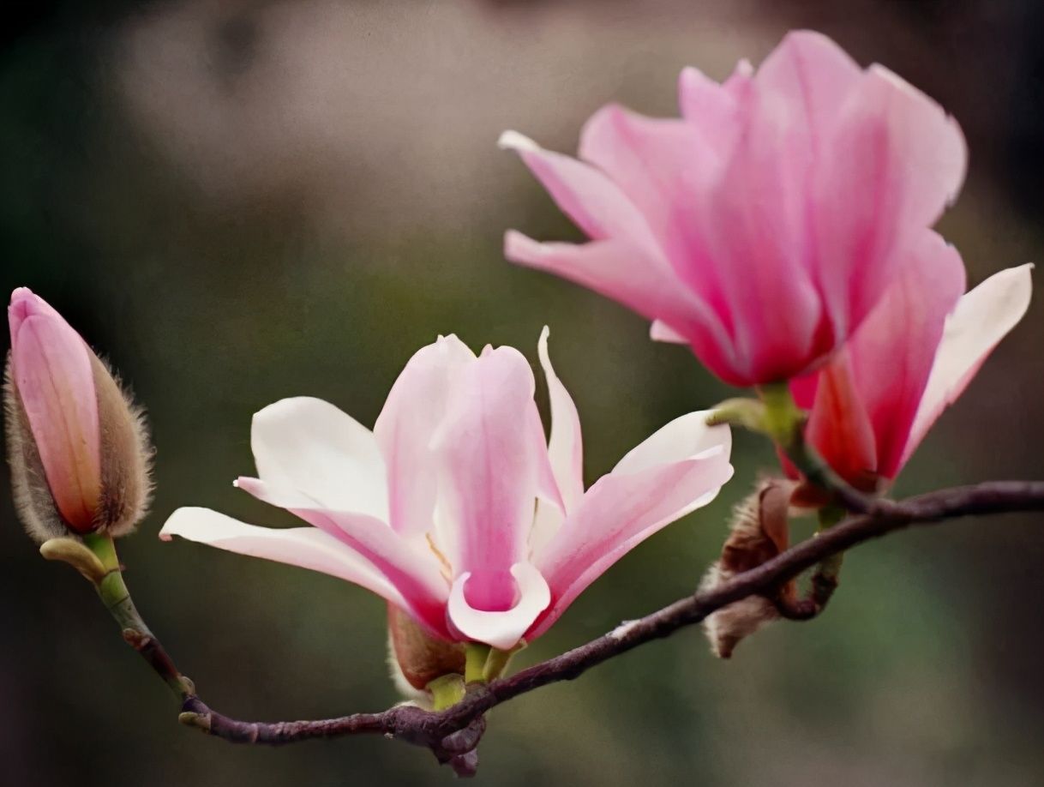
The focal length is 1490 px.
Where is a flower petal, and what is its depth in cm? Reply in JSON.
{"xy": [489, 474], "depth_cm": 26.3}
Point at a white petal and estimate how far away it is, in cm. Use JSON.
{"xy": [281, 547], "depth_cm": 26.4}
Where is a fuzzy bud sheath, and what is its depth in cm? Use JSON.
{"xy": [750, 555], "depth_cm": 26.2}
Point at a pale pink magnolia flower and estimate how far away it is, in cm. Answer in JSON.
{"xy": [461, 495], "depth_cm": 26.5}
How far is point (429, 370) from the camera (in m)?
0.275
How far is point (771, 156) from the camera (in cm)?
21.5
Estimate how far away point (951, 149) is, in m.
0.213
